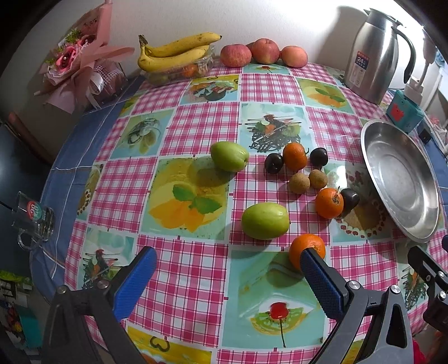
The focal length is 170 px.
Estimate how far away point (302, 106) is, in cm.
26.9
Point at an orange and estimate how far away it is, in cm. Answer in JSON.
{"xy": [329, 201], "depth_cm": 16.8}
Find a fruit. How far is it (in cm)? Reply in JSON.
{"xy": [265, 220], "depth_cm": 16.4}
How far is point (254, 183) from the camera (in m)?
0.220
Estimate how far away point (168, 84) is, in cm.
35.3
